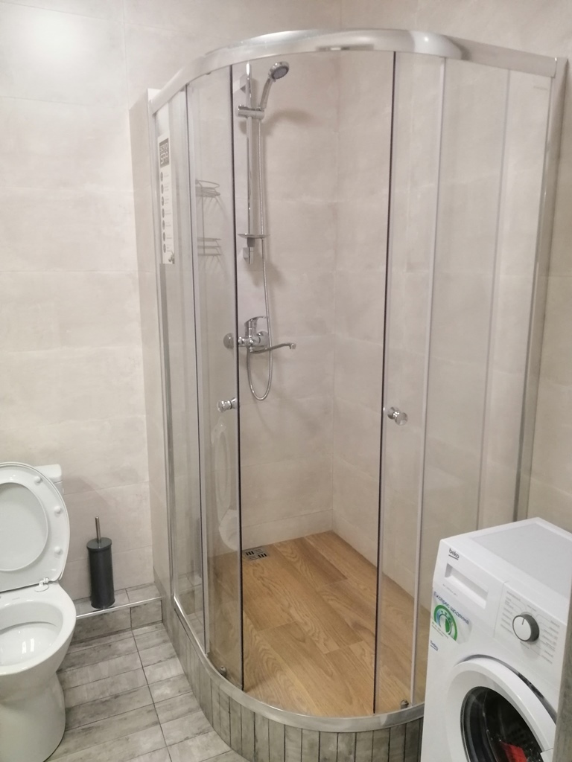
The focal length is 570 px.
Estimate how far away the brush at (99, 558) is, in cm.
239.6
